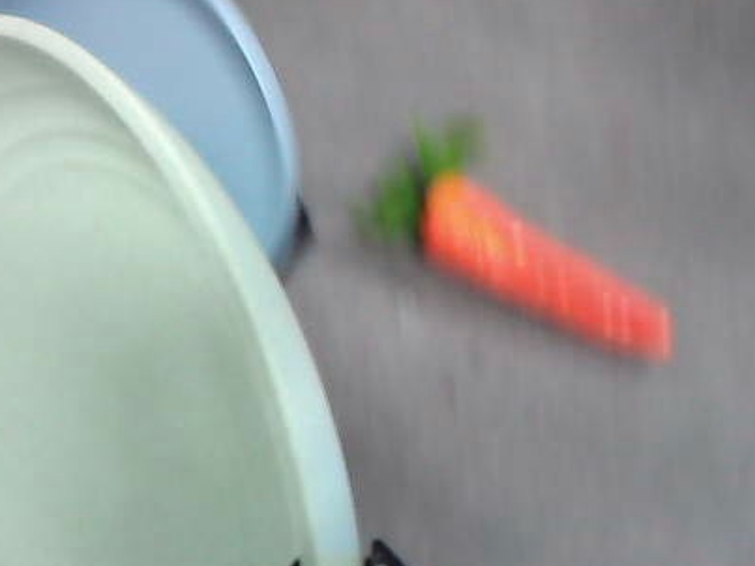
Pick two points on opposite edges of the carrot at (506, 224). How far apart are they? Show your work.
Physical size ≈ 17.7 cm
Opposite edges: (397, 165), (667, 312)
Size in the image = √((667 - 397)² + (312 - 165)²) = 307 px
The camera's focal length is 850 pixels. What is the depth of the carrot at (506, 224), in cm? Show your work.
Depth = focal length × physical size / size in the image = 850 × 17.7 / 307 = 49.0 cm
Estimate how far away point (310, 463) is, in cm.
10.5
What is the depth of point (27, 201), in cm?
18.0
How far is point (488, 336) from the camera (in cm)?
45.3
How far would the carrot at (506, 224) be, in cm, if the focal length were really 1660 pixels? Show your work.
Depth = focal length × physical size / size in the image = 1660 × 17.7 / 307 = 95.7 cm
